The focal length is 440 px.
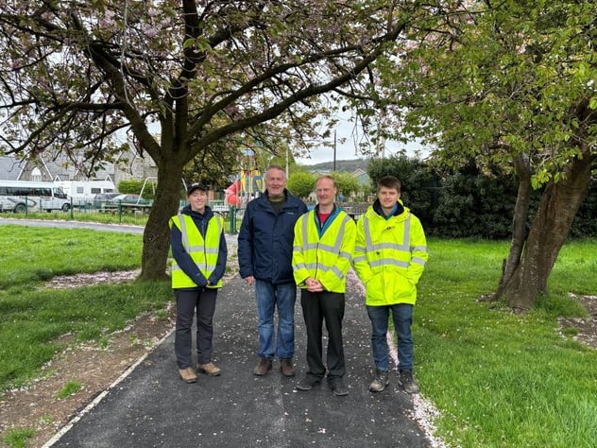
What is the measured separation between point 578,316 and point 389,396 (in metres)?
4.84

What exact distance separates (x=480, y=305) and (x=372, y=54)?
460cm

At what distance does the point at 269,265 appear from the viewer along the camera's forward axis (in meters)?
4.36

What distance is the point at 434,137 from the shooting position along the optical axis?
7.35 m

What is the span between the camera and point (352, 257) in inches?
163

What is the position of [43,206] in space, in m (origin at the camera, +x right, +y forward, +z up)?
(-19.27, 34.16, 1.33)

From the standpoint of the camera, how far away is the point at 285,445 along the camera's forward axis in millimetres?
3175

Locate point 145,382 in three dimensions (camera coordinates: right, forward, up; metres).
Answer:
(-1.46, 4.30, -1.52)

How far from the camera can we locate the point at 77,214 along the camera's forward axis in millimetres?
27803

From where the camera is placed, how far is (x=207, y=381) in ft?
14.2

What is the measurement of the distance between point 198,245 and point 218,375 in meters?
1.32

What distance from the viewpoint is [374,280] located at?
4073 mm

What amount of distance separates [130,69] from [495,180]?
14.8 metres

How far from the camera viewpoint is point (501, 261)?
13.1m

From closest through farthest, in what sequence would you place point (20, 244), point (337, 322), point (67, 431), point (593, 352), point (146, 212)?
point (67, 431) < point (337, 322) < point (593, 352) < point (20, 244) < point (146, 212)

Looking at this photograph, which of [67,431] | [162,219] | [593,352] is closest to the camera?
[67,431]

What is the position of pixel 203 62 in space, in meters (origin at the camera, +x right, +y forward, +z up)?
(-1.36, 6.35, 2.31)

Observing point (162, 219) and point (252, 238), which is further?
point (162, 219)

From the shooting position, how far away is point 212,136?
844cm

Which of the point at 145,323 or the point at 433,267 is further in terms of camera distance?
the point at 433,267

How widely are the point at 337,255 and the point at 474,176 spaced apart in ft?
52.5

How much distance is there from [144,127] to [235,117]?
2372mm

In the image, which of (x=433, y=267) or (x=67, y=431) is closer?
(x=67, y=431)
